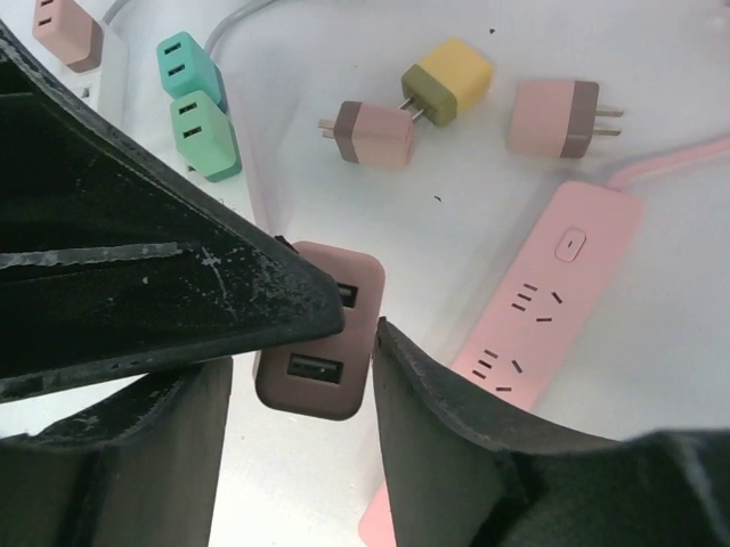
remaining stroke from the jaw tips to the pink power strip near (529, 325) (millimeters) ... 59
the pink power strip near (529, 325) left-right relation to gripper ... right
